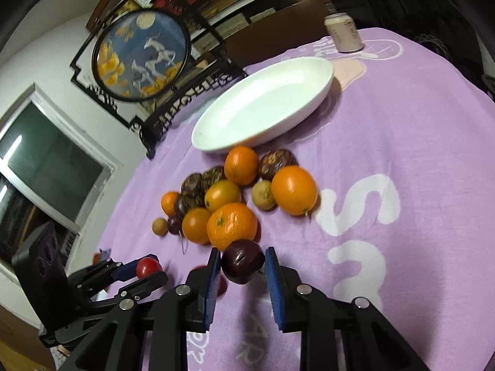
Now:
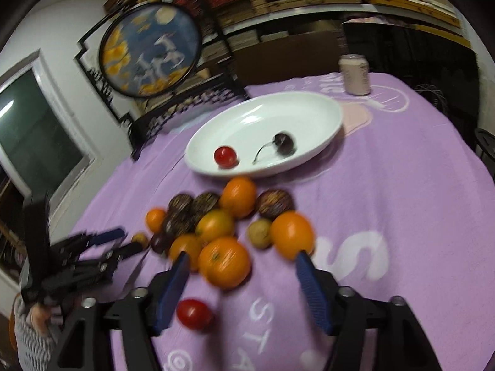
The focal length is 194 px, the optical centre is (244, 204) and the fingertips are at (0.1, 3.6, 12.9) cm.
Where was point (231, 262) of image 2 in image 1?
[234, 224]
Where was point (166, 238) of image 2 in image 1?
[179, 217]
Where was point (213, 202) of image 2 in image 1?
[219, 175]
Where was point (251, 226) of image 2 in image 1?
[253, 189]
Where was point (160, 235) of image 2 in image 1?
[174, 216]
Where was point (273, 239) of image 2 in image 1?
[274, 197]
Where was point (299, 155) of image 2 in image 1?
[293, 114]
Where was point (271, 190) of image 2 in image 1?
[271, 152]
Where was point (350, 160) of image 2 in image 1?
[349, 111]
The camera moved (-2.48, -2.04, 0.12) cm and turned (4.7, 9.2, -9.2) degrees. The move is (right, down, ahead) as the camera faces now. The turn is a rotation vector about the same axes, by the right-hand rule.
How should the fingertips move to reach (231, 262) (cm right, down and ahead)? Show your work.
Match in image 1: (234, 224)
Lens distortion: small
With the camera's turn undone = (234, 224) rotated by (-4.7, -9.2, 9.2) degrees = (198, 236)
Parallax in x = 198 - 231 = -33 px
Pixels from centre = 198 - 244 = -46 px
Depth = (focal length * move right - pixels from centre * move ahead) / parallax = (194 * (-2.48) - (-46) * 0.12) / (-33) = (-481.12 - (-5.52)) / (-33) = -475.6 / (-33) = 14.4 cm
Right of the camera ~ -1.0 cm
Down from the camera ~ 4.5 cm
From the fingertips = (right, down, depth) - fingertips = (-1.0, 4.5, 14.4) - (0.1, 3.6, 12.9) = (-1.1, 0.9, 1.5) cm
Between the fingers? maybe
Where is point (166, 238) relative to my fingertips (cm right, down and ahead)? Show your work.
Match in image 1: (179, 217)
Lens distortion: too large to triangulate
Depth by eye ~ 19.1 cm
Right of the camera ~ -8.3 cm
Down from the camera ~ 3.6 cm
From the fingertips = (right, down, depth) - fingertips = (-8.3, 3.6, 19.1) - (0.1, 3.6, 12.9) = (-8.4, 0.0, 6.2) cm
Between the fingers? no
